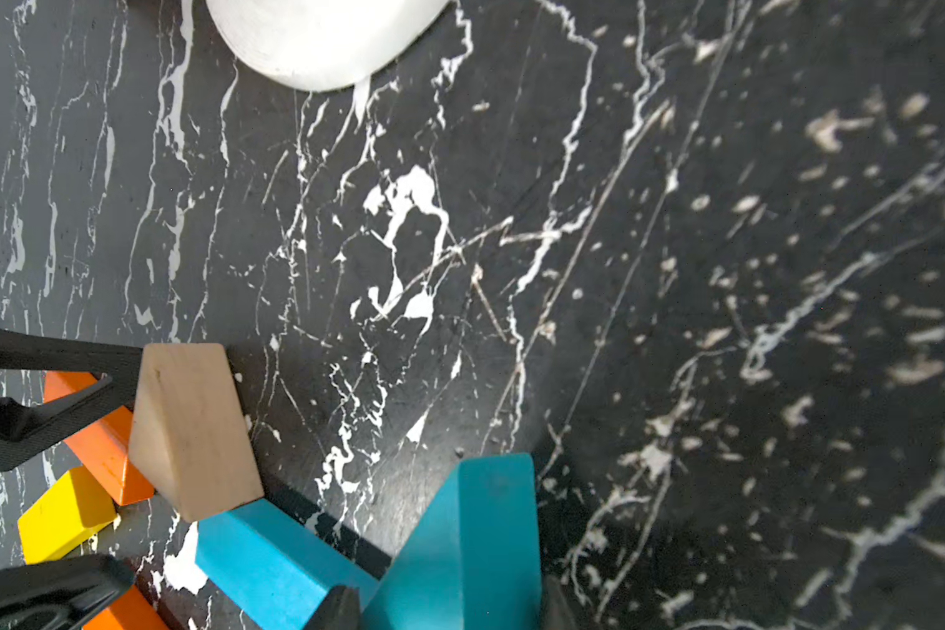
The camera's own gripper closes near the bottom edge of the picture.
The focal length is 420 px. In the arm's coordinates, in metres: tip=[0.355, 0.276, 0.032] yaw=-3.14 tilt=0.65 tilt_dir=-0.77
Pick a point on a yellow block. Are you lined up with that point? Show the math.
Yellow block: pixel (71, 513)
Going straight down, the gripper lands at: (454, 605)
Gap right in the picture ≈ -0.223 m
Gap up in the picture ≈ -0.023 m (as if seen from straight overhead; perspective puts the point's pixel above the landing spot)
Picture right, in the arm's axes = (cos(yaw), sin(yaw)) = (cos(-3.14), sin(-3.14)) = (-1.000, -0.002)
Picture up, in the arm's axes = (-sin(yaw), cos(yaw)) = (0.002, -1.000)
Move = gap right · picture right + gap up · picture up = -0.223 · (-1.000, -0.002) + (-0.023) · (0.002, -1.000) = (0.223, 0.023) m
Target = tip + move = (0.355, 0.276) + (0.223, 0.023) = (0.578, 0.299) m
Length of the move = √(0.223² + 0.023²) = 0.224 m
Lined up (within 0.02 m)? 0.224 ≥ 0.02, so no
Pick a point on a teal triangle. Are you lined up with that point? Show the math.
Teal triangle: pixel (454, 607)
Going straight down, the gripper lands at: (454, 605)
Gap right in the picture ≈ 0.007 m
Gap up in the picture ≈ 0.009 m
Picture right, in the arm's axes = (cos(yaw), sin(yaw)) = (cos(-3.14), sin(-3.14)) = (-1.000, -0.002)
Picture up, in the arm's axes = (-sin(yaw), cos(yaw)) = (0.002, -1.000)
Move = gap right · picture right + gap up · picture up = 0.007 · (-1.000, -0.002) + 0.009 · (0.002, -1.000) = (-0.007, -0.009) m
Target = tip + move = (0.355, 0.276) + (-0.007, -0.009) = (0.348, 0.267) m
Length of the move = √((-0.007)² + (-0.009)²) = 0.011 m
Lined up (within 0.02 m)? 0.011 < 0.02, so yes
